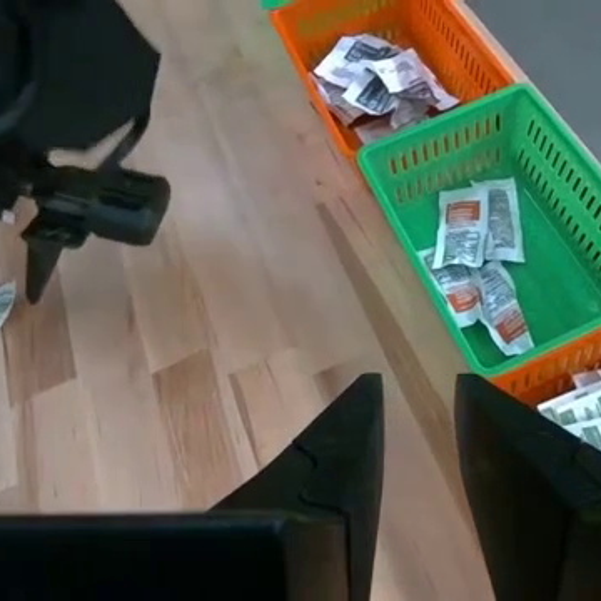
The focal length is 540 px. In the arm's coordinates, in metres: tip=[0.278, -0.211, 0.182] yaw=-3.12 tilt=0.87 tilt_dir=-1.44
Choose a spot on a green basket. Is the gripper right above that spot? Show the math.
Green basket: pixel (600, 269)
Where the gripper would land: (440, 517)
Offset right in the image ≈ 0.097 m
Offset up in the image ≈ 0.128 m
Image right, in the arm's axes = (cos(yaw), sin(yaw)) = (cos(-3.12), sin(-3.12)) = (-1.000, -0.022)
Image up, in the arm's axes = (-sin(yaw), cos(yaw)) = (0.022, -1.000)
Move = offset right * image right + offset up * image up = 0.097 * (-1.000, -0.022) + 0.128 * (0.022, -1.000) = (-0.094, -0.130) m
Goal = tip + move = (0.278, -0.211) + (-0.094, -0.130) = (0.184, -0.341) m
Length of the move = sqrt((-0.094)^2 + (-0.130)^2) = 0.160 m
Lined up (within 0.02 m)? 0.160 >= 0.02, so no
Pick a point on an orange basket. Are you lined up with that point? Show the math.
Orange basket: pixel (461, 49)
Where the gripper would land: (440, 517)
Offset right in the image ≈ 0.030 m
Offset up in the image ≈ 0.284 m
Image right, in the arm's axes = (cos(yaw), sin(yaw)) = (cos(-3.12), sin(-3.12)) = (-1.000, -0.022)
Image up, in the arm's axes = (-sin(yaw), cos(yaw)) = (0.022, -1.000)
Move = offset right * image right + offset up * image up = 0.030 * (-1.000, -0.022) + 0.284 * (0.022, -1.000) = (-0.024, -0.285) m
Goal = tip + move = (0.278, -0.211) + (-0.024, -0.285) = (0.254, -0.496) m
Length of the move = sqrt((-0.024)^2 + (-0.285)^2) = 0.286 m
Lined up (within 0.02 m)? 0.286 >= 0.02, so no
